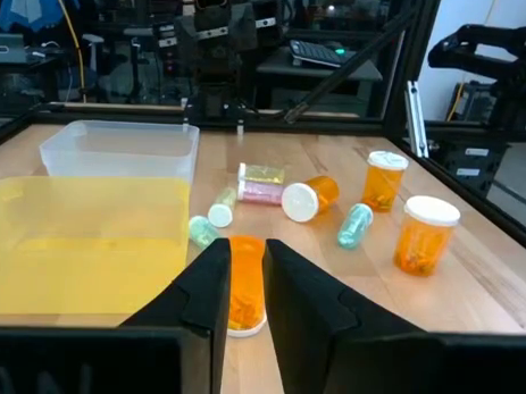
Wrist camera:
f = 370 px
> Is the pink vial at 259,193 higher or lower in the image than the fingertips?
In the image, the pink vial at 259,193 appears higher than the fingertips.
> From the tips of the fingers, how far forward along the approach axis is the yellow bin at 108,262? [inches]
Around 5.6 inches to go.
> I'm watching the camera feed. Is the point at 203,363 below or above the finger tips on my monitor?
In the 2D image, the point at 203,363 is below the finger tips.
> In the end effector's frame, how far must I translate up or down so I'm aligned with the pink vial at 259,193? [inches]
For the arm to point straight at the pink vial at 259,193, its up/down shift in gripper coordinates is 4.4 inches down.
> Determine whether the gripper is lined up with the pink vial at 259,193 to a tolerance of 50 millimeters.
No
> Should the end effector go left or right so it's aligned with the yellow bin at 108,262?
Confirmed: left.
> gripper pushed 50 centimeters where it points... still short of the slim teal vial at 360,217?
No
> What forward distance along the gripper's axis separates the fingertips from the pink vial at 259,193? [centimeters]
Approx. 35.9 centimeters.
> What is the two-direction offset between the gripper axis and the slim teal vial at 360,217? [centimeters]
It's 15.9 centimeters to the right and 11.6 centimeters down.
